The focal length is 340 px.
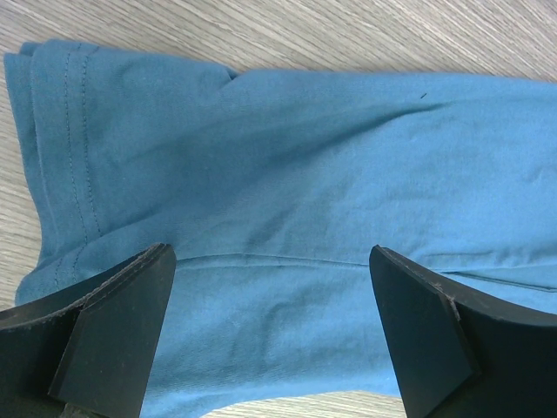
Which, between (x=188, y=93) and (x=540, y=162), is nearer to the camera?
(x=188, y=93)

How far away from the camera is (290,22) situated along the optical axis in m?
0.18

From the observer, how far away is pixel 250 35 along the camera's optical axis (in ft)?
0.57

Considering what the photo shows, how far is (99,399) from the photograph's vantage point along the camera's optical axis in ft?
0.28

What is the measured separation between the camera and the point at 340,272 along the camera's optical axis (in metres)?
0.21

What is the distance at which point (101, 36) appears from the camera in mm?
155

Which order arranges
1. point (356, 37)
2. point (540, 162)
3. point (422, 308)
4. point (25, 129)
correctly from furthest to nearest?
point (540, 162) > point (356, 37) > point (25, 129) > point (422, 308)

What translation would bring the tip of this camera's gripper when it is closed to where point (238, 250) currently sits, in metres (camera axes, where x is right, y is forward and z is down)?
(-0.019, 0.038, 0.003)

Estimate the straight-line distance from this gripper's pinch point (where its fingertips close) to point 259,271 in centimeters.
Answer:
4.9

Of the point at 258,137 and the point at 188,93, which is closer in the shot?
the point at 188,93

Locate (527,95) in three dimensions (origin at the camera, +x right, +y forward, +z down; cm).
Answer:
(16.1, 21.9, -7.5)

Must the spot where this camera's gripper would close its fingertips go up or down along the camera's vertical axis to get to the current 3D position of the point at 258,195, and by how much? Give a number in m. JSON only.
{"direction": "up", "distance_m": 0.026}

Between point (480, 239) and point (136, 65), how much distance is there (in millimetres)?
236

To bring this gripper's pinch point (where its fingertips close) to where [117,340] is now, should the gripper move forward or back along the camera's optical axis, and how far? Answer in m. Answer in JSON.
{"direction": "back", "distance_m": 0.053}

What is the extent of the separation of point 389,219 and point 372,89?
79 mm

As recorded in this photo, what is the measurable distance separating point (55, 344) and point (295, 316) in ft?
0.49

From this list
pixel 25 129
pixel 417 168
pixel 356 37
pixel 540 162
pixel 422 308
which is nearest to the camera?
pixel 422 308

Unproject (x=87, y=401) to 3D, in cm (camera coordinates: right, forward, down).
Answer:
(-4.6, 8.2, 4.6)

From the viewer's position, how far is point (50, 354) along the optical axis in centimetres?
6.8

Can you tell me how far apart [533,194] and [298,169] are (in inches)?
7.06

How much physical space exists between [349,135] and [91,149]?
0.13m

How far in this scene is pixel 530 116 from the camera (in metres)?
0.23

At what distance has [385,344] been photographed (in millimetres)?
227

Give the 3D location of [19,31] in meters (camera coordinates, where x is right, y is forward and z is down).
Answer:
(-0.112, 0.146, -0.077)

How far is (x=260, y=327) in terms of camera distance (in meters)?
0.20

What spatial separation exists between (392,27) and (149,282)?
0.18 m

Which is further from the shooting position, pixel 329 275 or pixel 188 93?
pixel 329 275
